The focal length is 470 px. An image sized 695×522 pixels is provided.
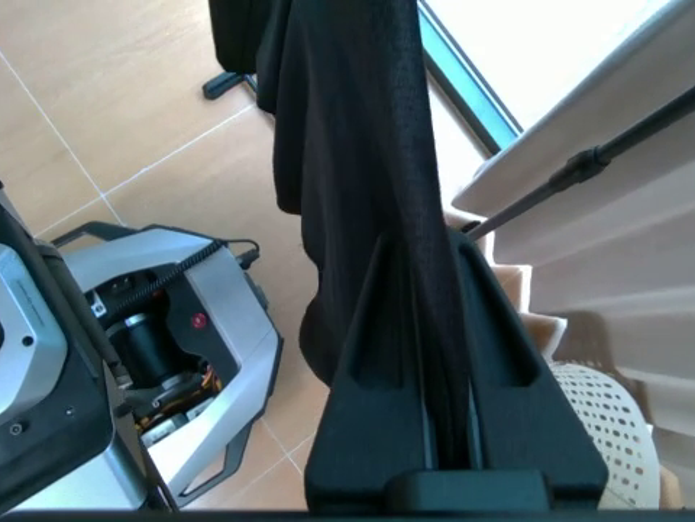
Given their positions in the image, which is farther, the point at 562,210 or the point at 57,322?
the point at 562,210

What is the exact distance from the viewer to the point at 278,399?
122.6 cm

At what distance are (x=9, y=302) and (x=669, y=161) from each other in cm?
81.3

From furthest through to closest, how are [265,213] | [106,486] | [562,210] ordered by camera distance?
[265,213]
[562,210]
[106,486]

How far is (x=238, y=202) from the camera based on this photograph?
128.0cm

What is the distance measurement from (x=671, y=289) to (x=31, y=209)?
4.793 feet

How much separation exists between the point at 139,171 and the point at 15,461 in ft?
3.311

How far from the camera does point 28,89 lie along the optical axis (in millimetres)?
1264

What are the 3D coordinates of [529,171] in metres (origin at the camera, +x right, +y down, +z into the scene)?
(0.401, -0.196, 1.000)

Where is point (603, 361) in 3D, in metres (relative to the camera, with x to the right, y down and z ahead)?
(0.674, 0.267, 1.173)

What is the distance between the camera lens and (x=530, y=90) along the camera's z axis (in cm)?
131.9

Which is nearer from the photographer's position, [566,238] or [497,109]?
[566,238]

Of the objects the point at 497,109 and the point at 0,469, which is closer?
the point at 0,469

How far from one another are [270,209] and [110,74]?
0.546 m

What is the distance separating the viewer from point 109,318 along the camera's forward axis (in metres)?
0.989

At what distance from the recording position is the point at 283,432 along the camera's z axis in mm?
1218

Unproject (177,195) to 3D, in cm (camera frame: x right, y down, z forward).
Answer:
(-44.0, -17.1, 126.2)

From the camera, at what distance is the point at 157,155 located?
4.169 ft

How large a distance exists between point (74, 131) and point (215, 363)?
0.745m

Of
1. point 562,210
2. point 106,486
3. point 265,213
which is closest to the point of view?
point 106,486

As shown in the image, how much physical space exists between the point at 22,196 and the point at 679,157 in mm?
1415

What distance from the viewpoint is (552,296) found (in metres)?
1.246

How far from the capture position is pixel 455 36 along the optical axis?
1.386 m
